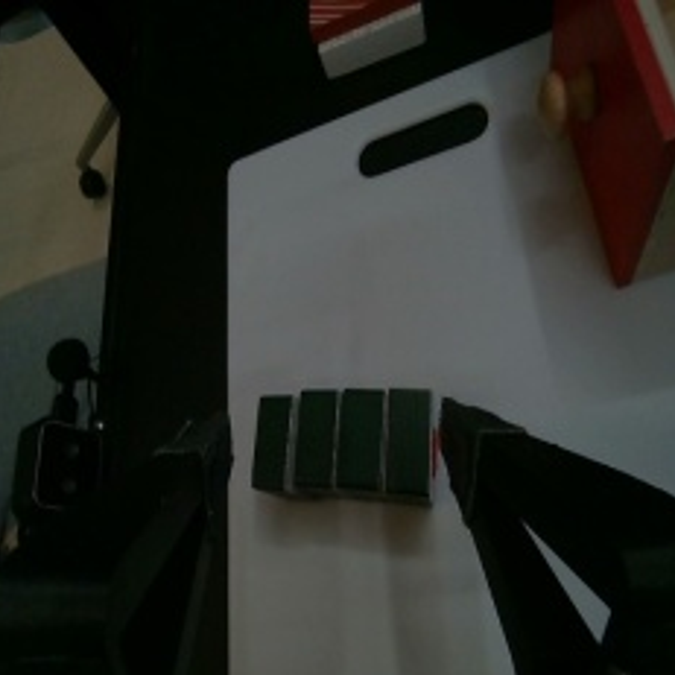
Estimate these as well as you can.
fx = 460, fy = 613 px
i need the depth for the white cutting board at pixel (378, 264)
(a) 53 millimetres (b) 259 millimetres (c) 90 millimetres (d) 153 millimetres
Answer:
(b) 259 millimetres
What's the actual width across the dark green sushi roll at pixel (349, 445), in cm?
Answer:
1.9 centimetres
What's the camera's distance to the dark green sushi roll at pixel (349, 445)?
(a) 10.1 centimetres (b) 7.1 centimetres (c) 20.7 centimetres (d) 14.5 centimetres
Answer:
(c) 20.7 centimetres
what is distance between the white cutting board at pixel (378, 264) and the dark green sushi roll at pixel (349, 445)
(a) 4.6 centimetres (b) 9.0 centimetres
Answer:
(b) 9.0 centimetres
